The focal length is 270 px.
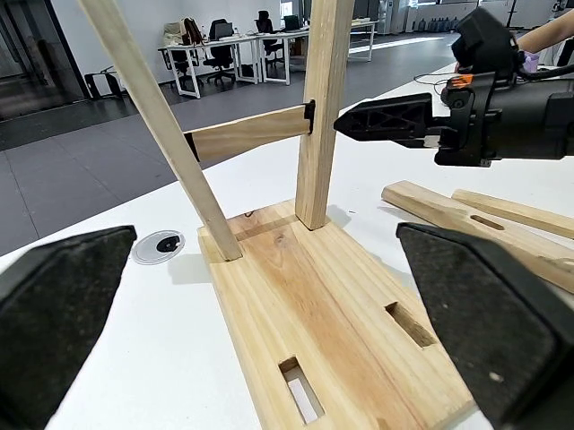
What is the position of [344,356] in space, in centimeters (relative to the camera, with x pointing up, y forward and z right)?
(-9.0, 18.5, 4.1)

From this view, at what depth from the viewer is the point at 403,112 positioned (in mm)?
218

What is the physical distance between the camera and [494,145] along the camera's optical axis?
19.8 cm

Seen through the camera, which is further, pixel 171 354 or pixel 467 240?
pixel 171 354

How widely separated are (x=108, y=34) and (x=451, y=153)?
25.3 cm

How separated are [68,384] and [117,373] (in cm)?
18.3

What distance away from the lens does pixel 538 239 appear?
0.889 ft

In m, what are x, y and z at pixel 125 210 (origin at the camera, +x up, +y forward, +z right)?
(0.025, 0.428, -0.251)

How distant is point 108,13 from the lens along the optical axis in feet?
0.53

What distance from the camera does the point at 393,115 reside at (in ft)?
0.73

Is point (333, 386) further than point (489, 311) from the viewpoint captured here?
Yes

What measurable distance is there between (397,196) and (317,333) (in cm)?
24.4

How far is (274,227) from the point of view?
31.7cm

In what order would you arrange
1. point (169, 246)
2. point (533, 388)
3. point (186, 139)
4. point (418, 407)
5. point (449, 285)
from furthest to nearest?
point (169, 246)
point (186, 139)
point (418, 407)
point (449, 285)
point (533, 388)

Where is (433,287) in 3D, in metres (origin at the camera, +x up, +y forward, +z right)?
(-0.017, 0.077, 0.042)

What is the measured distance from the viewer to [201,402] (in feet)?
0.62

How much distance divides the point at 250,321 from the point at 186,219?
227mm

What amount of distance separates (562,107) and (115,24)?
285 mm

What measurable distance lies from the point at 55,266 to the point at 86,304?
0.01m

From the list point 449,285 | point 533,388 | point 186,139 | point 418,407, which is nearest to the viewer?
point 533,388

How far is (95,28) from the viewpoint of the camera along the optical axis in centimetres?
16.2

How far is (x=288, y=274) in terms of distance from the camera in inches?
9.97
